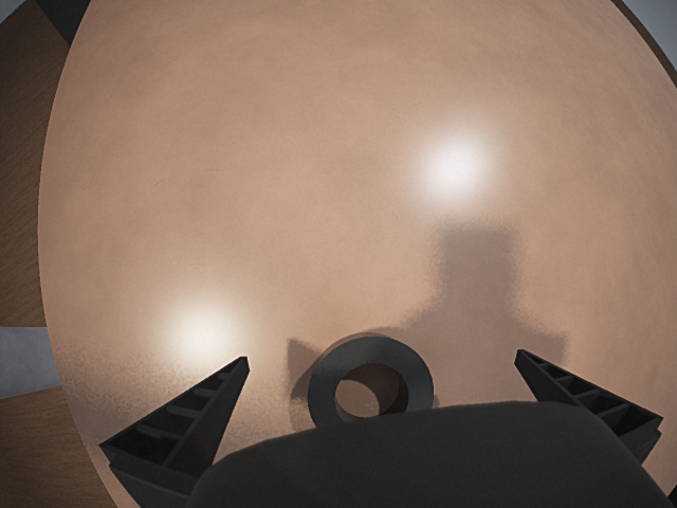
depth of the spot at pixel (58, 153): 0.15 metres
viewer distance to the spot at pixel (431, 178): 0.16 metres
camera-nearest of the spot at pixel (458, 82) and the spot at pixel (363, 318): the spot at pixel (363, 318)
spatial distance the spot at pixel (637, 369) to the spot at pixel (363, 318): 0.23 metres
